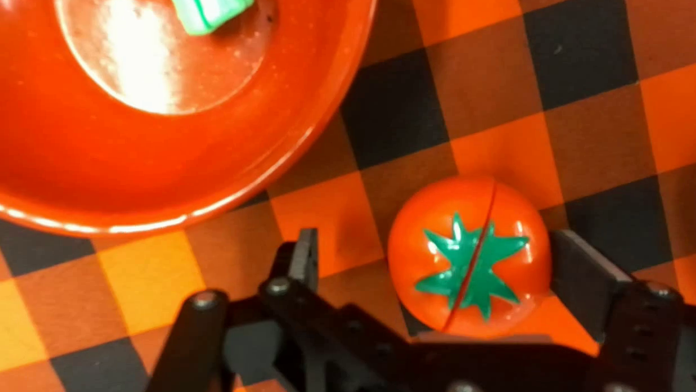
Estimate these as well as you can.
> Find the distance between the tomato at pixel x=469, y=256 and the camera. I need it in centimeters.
about 14.7 cm
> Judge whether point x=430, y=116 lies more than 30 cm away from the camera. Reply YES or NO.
NO
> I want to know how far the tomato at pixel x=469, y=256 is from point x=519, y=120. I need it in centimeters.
about 6.8 cm
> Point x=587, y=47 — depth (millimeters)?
about 173 mm
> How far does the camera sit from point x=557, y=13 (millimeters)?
about 171 mm
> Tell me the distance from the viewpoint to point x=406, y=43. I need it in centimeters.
about 17.3 cm
